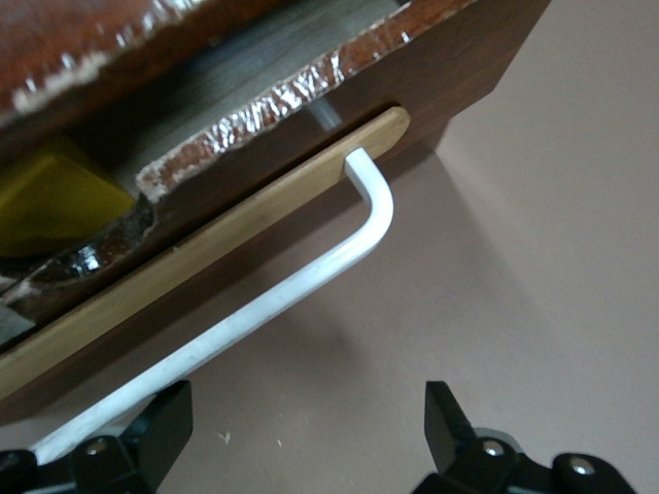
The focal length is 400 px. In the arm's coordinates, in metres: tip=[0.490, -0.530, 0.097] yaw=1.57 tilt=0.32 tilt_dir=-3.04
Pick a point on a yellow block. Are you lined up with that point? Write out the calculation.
Yellow block: at (58, 198)
Spot straight below the gripper: (323, 379)
Gap right in the image ≈ -0.061 m
Gap up in the image ≈ 0.063 m
Image right, in the arm's axes = (cos(yaw), sin(yaw)) = (cos(1.57), sin(1.57)) = (0.001, 1.000)
Image up, in the arm's axes = (-sin(yaw), cos(yaw)) = (-1.000, 0.001)
Move = gap right · image right + gap up · image up = -0.061 · (0.001, 1.000) + 0.063 · (-1.000, 0.001) = (-0.063, -0.061) m
Target = tip + move = (0.490, -0.530) + (-0.063, -0.061) = (0.427, -0.591) m
Distance to move = √((-0.063)² + (-0.061)²) = 0.088 m
Lined up (within 0.02 m)? 0.088 ≥ 0.02, so no
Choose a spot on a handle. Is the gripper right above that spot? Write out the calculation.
Handle: at (362, 172)
Spot straight below the gripper: (323, 379)
Gap right in the image ≈ 0.025 m
Gap up in the image ≈ 0.085 m
Image right, in the arm's axes = (cos(yaw), sin(yaw)) = (cos(1.57), sin(1.57)) = (0.001, 1.000)
Image up, in the arm's axes = (-sin(yaw), cos(yaw)) = (-1.000, 0.001)
Move = gap right · image right + gap up · image up = 0.025 · (0.001, 1.000) + 0.085 · (-1.000, 0.001) = (-0.085, 0.025) m
Target = tip + move = (0.490, -0.530) + (-0.085, 0.025) = (0.405, -0.505) m
Distance to move = √((-0.085)² + 0.025²) = 0.089 m
Lined up (within 0.02 m)? 0.089 ≥ 0.02, so no
